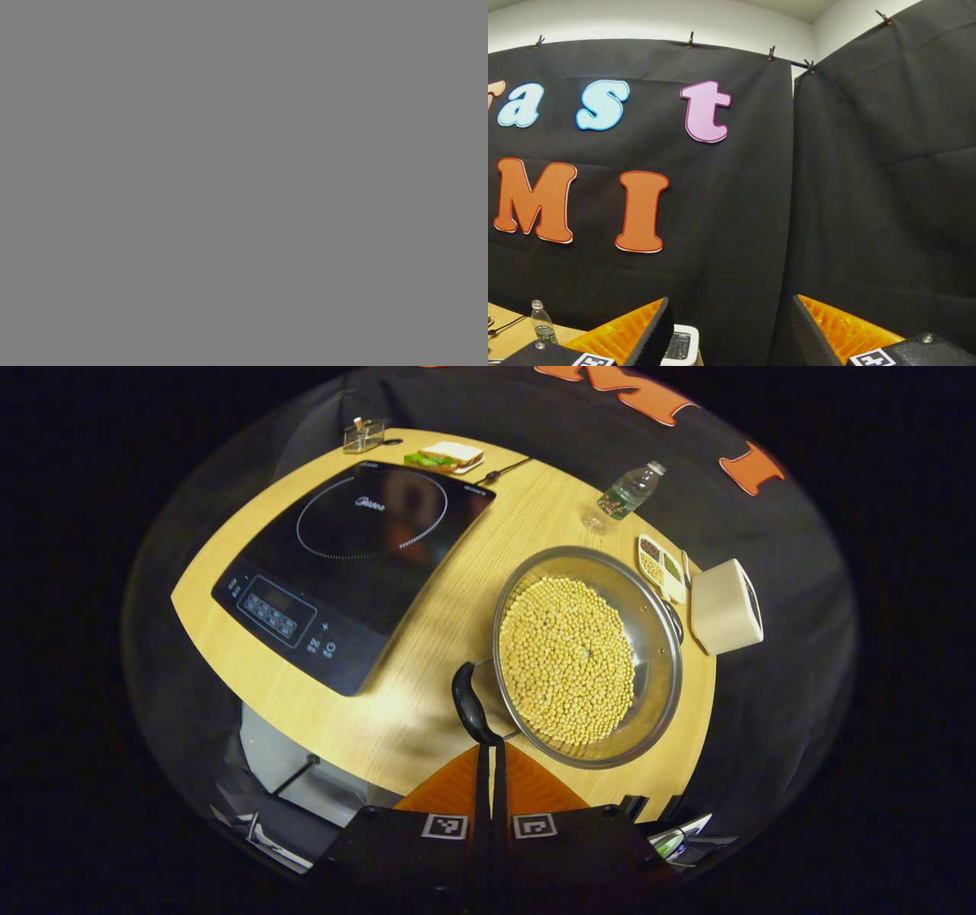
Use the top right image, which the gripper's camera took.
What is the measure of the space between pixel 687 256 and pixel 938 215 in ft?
2.491

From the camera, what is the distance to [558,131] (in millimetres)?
770

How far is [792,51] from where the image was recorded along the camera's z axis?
6.882 feet

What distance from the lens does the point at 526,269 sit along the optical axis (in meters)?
0.640

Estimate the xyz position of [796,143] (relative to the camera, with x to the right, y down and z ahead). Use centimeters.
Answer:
(28.5, -19.9, 107.5)

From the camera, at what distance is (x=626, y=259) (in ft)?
2.472

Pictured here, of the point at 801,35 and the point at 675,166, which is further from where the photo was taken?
the point at 801,35

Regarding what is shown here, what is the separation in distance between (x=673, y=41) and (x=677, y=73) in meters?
0.281

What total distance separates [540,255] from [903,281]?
1118 millimetres

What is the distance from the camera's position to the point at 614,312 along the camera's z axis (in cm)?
71.1

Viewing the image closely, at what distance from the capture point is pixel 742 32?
78.98 inches

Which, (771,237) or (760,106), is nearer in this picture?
(771,237)

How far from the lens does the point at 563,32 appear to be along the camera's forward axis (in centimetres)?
149.2

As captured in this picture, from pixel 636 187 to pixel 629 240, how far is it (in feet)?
0.665

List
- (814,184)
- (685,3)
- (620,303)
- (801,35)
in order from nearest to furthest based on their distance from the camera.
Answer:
(620,303), (814,184), (685,3), (801,35)

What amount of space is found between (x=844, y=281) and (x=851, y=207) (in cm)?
25.5

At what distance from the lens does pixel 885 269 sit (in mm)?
523

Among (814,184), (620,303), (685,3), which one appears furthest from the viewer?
(685,3)

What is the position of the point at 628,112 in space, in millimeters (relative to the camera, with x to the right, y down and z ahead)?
(-390, -306, 861)

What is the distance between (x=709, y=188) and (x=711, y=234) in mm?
180

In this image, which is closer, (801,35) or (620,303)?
(620,303)

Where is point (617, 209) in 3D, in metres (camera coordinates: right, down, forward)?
(-0.379, 0.097, 0.769)

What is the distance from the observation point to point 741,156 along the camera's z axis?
0.928 m
